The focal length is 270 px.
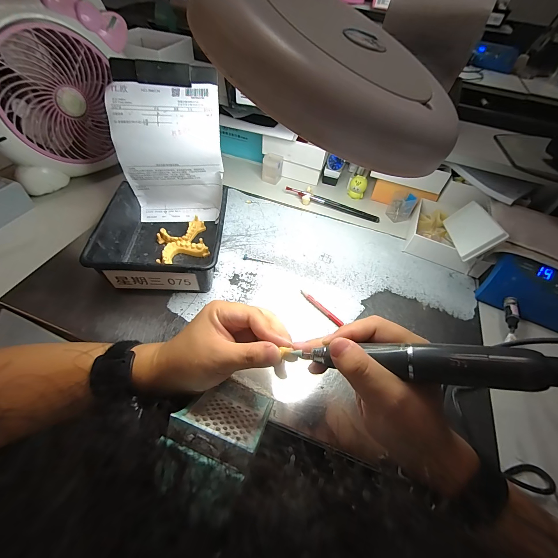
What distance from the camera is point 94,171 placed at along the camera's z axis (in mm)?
525

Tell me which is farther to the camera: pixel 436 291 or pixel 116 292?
pixel 436 291

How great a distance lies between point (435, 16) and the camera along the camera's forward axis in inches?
16.65

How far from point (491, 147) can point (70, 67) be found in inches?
27.92

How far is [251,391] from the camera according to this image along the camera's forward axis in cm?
30.6

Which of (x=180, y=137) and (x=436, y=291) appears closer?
(x=180, y=137)

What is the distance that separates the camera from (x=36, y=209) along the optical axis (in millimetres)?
472

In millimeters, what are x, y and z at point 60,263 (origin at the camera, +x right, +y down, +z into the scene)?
(-318, -22, 393)

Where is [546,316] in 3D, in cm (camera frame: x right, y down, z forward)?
(39.0, 5.5, 39.4)

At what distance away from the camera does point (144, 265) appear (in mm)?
325

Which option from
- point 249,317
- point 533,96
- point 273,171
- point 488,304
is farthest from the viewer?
point 533,96

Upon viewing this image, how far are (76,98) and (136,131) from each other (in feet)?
0.534

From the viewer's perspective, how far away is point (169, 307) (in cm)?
36.6

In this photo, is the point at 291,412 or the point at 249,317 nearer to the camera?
the point at 249,317

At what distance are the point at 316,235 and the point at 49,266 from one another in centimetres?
41.7

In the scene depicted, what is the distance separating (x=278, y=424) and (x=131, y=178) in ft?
1.340

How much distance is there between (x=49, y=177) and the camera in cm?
47.9

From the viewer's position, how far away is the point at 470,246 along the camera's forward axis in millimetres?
392

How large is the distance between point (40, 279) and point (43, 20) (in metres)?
0.369

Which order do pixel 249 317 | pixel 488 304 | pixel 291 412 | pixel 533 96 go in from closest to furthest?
pixel 249 317 → pixel 291 412 → pixel 488 304 → pixel 533 96

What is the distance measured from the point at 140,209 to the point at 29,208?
193mm

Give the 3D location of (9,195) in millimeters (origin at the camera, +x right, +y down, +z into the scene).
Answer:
(-433, -134, 434)

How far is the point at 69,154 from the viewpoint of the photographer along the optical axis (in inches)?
19.07
